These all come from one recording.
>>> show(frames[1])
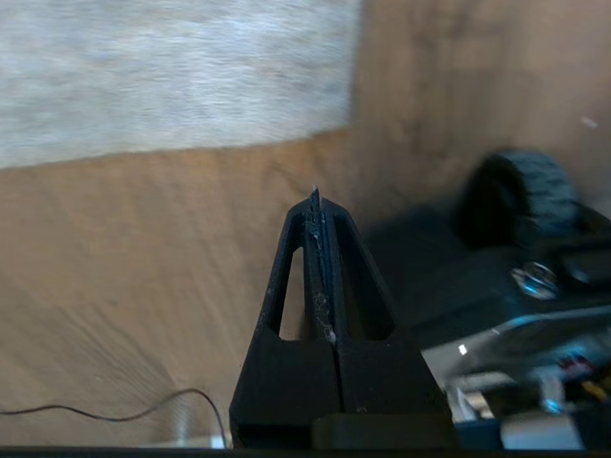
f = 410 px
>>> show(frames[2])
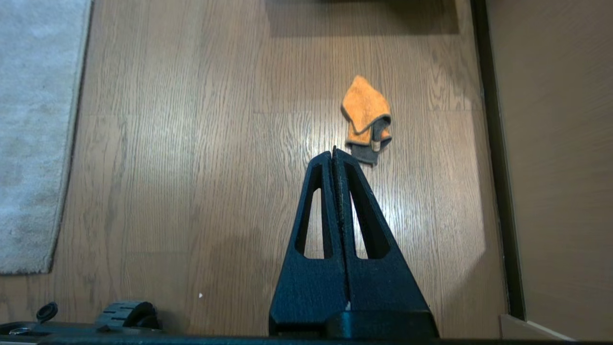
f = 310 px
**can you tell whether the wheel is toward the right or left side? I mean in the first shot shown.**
right

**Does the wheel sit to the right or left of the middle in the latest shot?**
left

